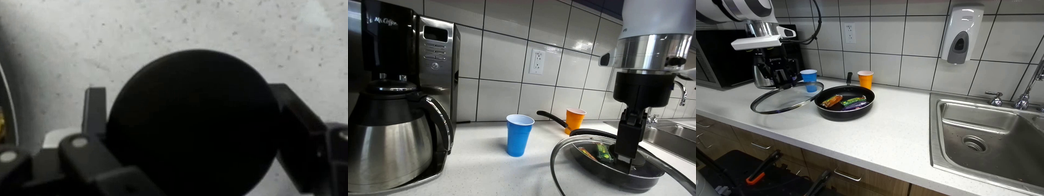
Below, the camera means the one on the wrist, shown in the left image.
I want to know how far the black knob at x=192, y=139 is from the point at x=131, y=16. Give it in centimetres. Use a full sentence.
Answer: A string stretched from the black knob at x=192, y=139 to the point at x=131, y=16 would measure 15.7cm.
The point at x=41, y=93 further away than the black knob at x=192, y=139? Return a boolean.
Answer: true
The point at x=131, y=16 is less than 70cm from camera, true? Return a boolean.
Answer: true
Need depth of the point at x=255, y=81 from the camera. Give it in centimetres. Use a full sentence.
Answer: From the viewpoint of this photo, the point at x=255, y=81 is 15.5cm away.
